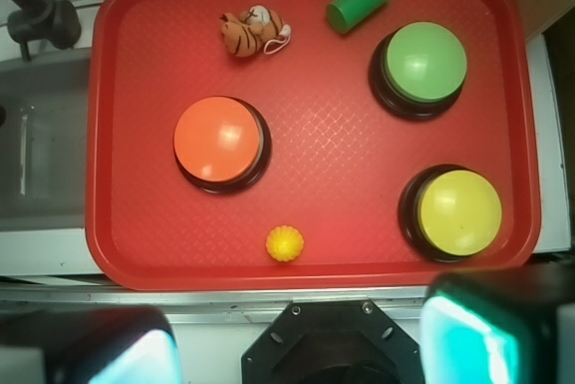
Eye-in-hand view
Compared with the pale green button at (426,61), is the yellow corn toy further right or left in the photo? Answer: left
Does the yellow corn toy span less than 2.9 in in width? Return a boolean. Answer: true
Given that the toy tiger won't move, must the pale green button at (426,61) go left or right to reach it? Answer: left
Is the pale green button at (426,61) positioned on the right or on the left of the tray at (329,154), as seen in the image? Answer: right
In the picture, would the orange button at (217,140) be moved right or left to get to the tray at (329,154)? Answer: right
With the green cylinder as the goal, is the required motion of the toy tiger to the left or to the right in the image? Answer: right
